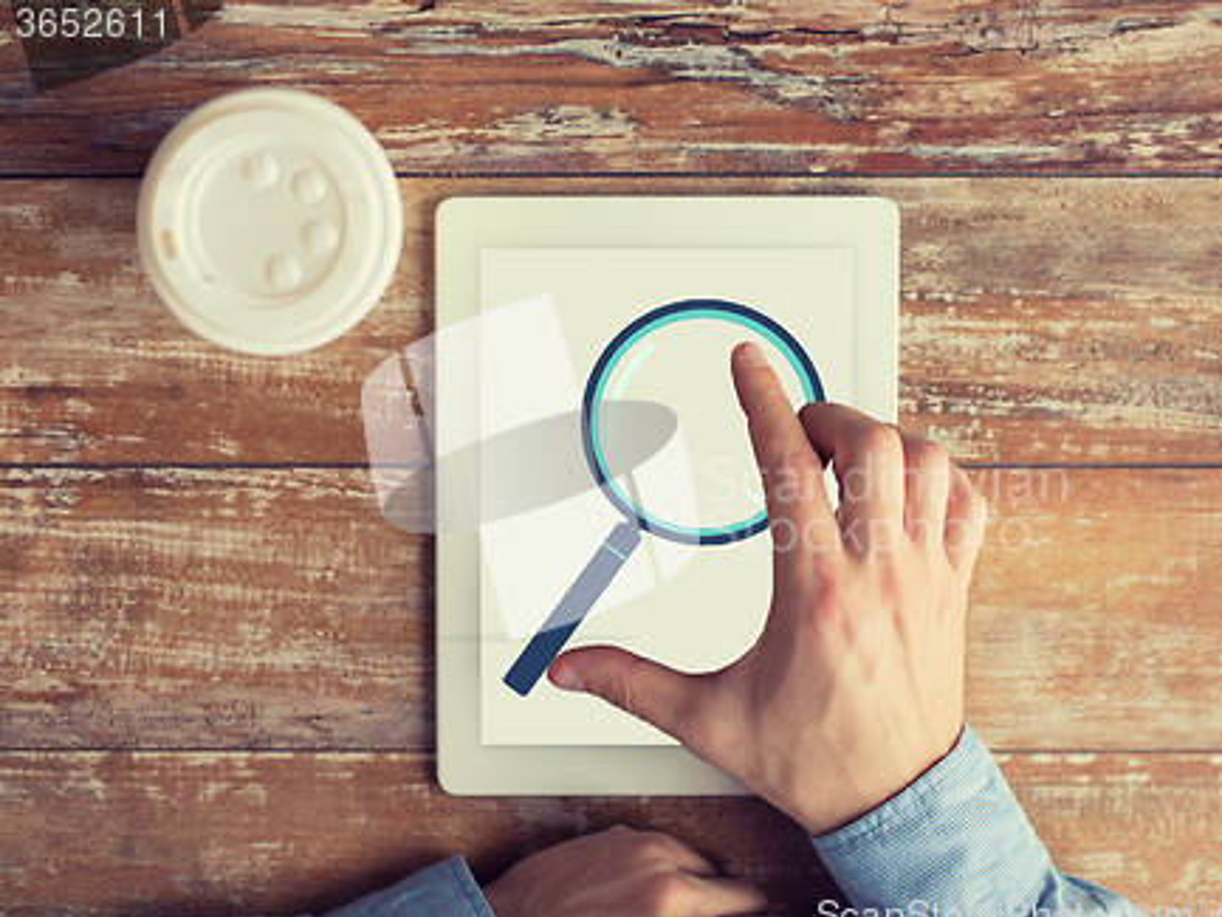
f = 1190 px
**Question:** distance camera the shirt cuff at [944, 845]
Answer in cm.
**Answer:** about 41.5 cm

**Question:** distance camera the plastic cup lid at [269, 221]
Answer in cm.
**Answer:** about 42.9 cm

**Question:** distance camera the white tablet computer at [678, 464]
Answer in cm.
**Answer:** about 47.8 cm

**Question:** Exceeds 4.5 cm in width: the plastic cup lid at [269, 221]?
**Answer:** yes

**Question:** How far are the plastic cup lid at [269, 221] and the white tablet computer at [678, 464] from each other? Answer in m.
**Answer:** about 0.177 m

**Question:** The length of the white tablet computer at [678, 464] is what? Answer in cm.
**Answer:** about 25.2 cm

